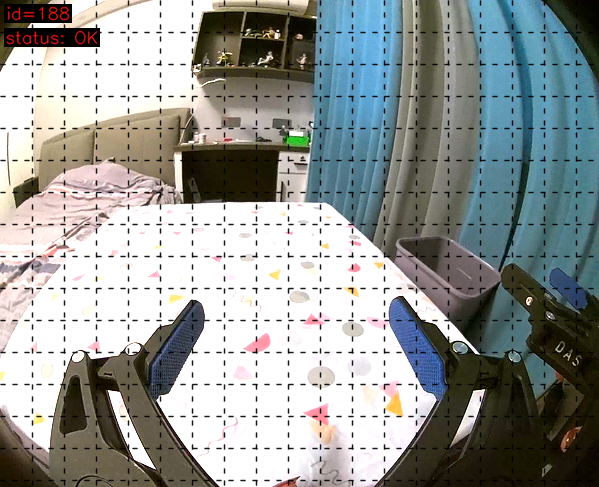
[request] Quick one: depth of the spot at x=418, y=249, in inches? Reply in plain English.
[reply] The spot at x=418, y=249 sits about 20.4 inches away.
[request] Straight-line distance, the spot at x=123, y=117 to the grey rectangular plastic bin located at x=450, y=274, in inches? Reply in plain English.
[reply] Around 95.5 inches, point to point.
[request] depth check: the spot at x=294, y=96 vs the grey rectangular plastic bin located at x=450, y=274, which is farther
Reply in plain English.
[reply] It would be the spot at x=294, y=96.
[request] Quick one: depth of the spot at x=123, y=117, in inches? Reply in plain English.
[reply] It's 52.9 inches away.
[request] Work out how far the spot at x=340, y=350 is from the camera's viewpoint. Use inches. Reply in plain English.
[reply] 10.2 inches or so.
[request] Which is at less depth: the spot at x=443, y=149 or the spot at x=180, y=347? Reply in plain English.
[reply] The spot at x=180, y=347 is nearer the lens.
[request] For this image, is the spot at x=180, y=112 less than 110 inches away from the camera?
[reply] Yes
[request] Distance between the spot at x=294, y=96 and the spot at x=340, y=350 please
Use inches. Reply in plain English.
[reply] Somewhere around 80.9 inches.
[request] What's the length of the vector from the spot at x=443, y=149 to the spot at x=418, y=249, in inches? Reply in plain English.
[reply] ~10.8 inches
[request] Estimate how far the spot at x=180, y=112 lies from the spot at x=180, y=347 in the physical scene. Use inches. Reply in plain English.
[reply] 78.2 inches
